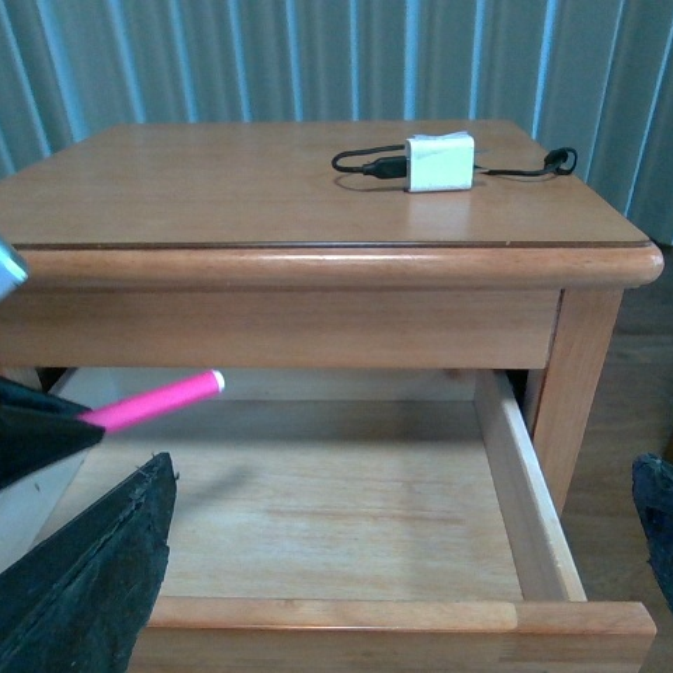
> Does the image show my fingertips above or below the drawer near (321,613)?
above
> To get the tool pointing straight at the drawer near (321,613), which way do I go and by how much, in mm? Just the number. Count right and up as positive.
-19, -143
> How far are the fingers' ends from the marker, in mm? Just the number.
249
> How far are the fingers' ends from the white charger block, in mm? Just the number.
336
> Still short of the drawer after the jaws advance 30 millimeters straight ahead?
yes
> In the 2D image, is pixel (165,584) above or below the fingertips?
below
